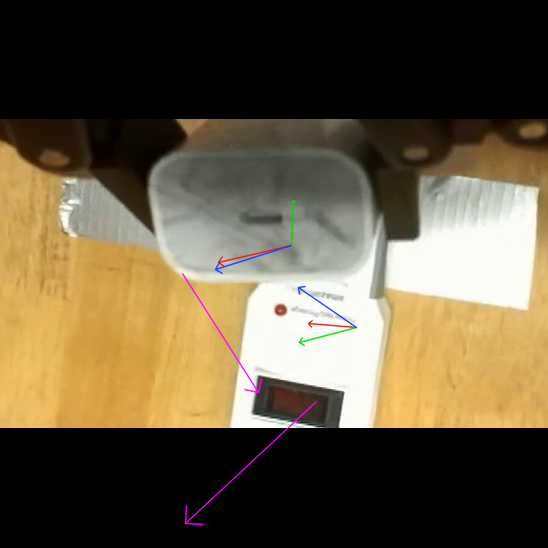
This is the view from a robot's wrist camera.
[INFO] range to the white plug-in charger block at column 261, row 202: 144 mm
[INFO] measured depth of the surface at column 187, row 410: 314 mm
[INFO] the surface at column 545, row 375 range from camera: 274 mm
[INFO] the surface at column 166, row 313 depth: 310 mm
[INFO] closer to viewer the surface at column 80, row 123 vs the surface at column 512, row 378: the surface at column 80, row 123
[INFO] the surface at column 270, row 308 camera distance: 269 mm
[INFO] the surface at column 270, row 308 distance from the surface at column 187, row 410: 71 mm
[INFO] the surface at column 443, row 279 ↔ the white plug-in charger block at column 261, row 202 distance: 152 mm
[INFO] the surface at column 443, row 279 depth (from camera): 279 mm
